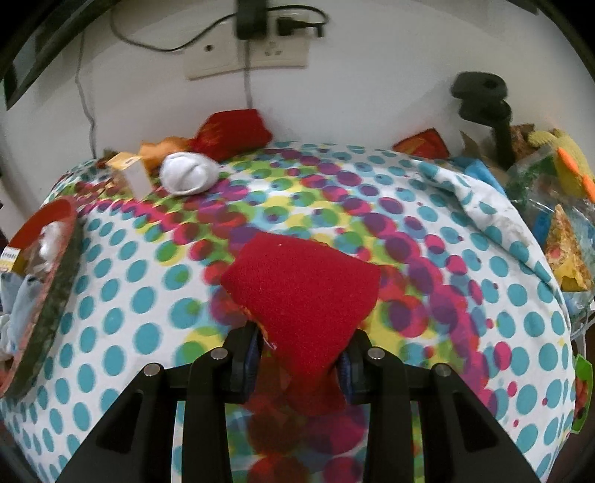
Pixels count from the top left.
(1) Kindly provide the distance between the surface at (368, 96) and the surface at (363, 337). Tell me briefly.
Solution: Approximately 29.0 cm.
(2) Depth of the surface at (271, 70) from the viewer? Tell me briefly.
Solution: 22.5 cm.
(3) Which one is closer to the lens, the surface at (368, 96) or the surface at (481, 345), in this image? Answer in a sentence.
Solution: The surface at (481, 345) is nearer.
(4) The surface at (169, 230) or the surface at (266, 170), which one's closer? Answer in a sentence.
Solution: The nearer one is the surface at (169, 230).
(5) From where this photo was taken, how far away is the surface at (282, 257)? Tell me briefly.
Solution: Around 9.5 cm.
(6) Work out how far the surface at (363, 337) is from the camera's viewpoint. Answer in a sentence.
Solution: I'd estimate 8.9 cm.
